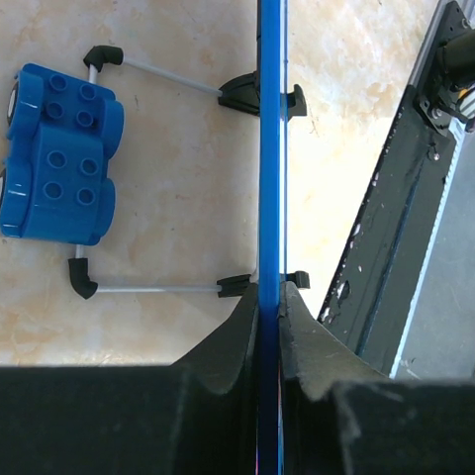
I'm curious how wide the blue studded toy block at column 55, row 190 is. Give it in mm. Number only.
49
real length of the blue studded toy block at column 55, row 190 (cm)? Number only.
9.2
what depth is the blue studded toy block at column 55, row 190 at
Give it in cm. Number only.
21.8
